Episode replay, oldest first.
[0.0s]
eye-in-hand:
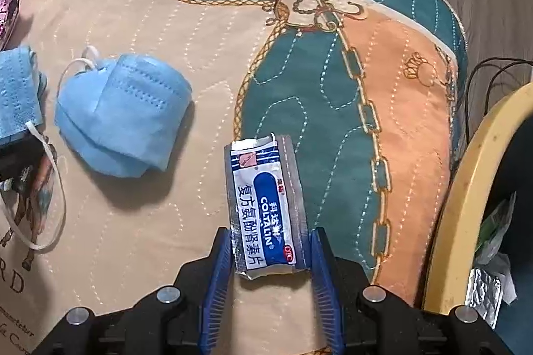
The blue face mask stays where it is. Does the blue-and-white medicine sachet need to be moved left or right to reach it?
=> left
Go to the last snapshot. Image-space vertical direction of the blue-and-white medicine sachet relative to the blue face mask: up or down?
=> down
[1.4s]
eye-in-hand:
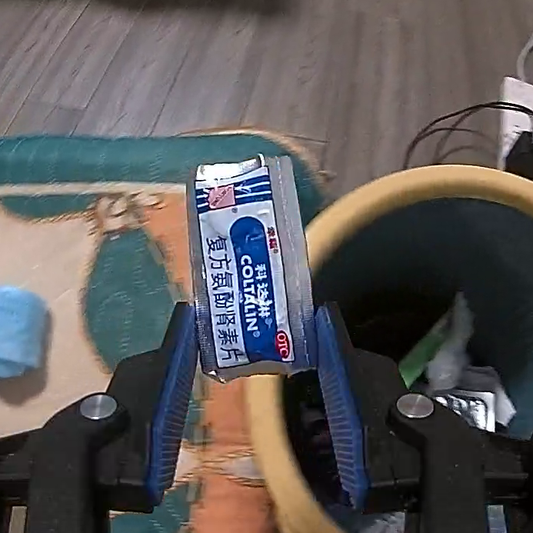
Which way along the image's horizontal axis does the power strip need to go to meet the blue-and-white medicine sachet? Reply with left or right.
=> left
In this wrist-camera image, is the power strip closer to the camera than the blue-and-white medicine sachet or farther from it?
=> farther
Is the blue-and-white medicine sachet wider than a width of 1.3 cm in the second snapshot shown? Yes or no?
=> yes
